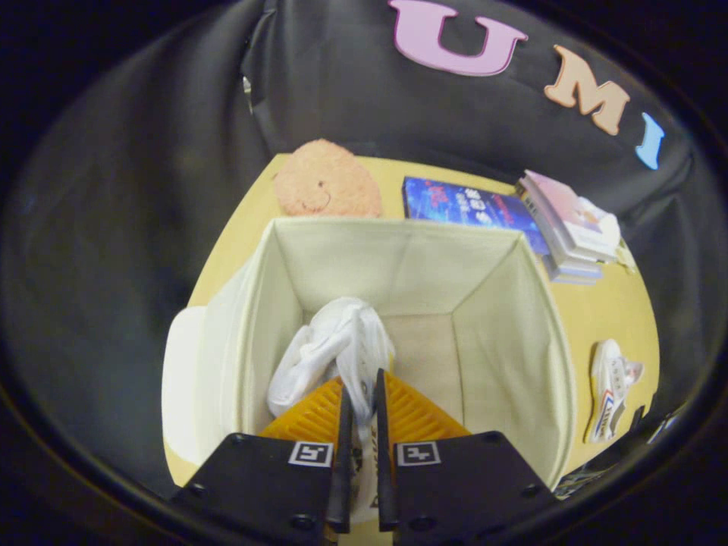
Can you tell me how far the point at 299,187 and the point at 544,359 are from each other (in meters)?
0.349

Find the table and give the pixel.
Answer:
(601, 312)

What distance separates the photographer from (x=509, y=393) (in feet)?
0.520

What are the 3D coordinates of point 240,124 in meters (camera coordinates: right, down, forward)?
(-0.316, -0.437, 0.466)

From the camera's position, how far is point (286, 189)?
325mm

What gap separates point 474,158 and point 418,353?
64.4cm

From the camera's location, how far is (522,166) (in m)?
0.579

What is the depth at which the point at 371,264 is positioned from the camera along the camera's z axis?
20.7cm

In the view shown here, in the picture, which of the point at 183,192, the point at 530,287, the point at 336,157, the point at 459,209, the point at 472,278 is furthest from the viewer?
the point at 183,192

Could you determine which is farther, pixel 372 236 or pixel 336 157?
pixel 336 157

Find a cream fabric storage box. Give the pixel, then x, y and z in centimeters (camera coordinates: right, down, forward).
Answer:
(509, 318), at (12.3, 4.3, 18.1)

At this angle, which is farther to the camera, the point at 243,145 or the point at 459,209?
the point at 243,145

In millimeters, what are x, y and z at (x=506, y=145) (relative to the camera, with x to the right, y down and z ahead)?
(402, -423, 535)

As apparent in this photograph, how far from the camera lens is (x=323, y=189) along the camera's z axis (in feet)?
1.026

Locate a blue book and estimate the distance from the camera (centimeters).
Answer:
(468, 204), 40.0 centimeters

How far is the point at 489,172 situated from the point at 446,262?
2.055 feet

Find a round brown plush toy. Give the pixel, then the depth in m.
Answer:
(326,182), 0.315 m

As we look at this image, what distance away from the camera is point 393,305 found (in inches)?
10.58

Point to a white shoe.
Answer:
(334, 348)

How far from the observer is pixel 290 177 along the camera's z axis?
32.4 centimetres

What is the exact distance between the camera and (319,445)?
6.4 centimetres

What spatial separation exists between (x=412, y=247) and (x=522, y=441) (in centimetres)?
20.4
